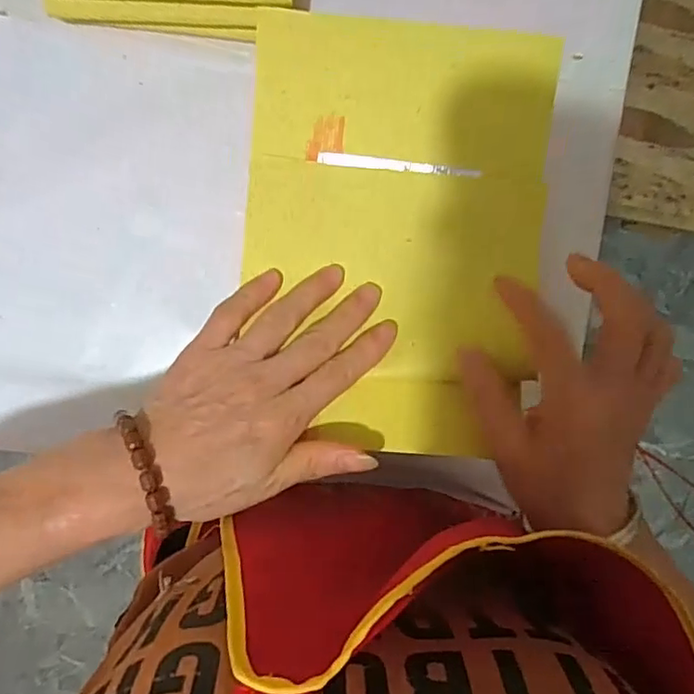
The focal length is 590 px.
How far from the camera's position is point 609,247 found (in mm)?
1424

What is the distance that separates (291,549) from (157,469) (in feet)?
0.236

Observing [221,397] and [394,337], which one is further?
[394,337]

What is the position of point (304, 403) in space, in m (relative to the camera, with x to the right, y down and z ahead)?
(-0.021, 0.028, 0.289)

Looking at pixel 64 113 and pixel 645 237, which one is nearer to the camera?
pixel 64 113

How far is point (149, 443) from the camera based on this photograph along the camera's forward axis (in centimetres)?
27.0

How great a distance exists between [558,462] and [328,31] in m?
0.242

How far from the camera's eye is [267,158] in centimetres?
31.4

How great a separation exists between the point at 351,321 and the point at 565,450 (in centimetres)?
12.3

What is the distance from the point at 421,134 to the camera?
314 mm

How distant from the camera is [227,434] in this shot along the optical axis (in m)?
0.277

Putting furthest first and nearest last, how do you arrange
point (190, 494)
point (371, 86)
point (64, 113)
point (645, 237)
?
point (645, 237), point (64, 113), point (371, 86), point (190, 494)

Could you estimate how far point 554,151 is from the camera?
453 millimetres

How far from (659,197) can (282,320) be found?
3.946 ft

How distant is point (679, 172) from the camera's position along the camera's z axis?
1.237m

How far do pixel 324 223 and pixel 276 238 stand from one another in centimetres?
2.7

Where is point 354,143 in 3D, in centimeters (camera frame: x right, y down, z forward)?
(0.4, -10.9, 31.6)

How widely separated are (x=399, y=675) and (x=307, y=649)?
0.102ft

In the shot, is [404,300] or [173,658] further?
[404,300]

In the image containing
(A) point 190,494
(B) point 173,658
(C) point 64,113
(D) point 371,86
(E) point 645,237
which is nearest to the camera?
(B) point 173,658

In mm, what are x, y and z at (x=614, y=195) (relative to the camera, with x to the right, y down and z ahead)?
(562, -319, 1233)

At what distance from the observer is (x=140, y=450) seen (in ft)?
0.868

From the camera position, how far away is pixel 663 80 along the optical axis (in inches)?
47.54
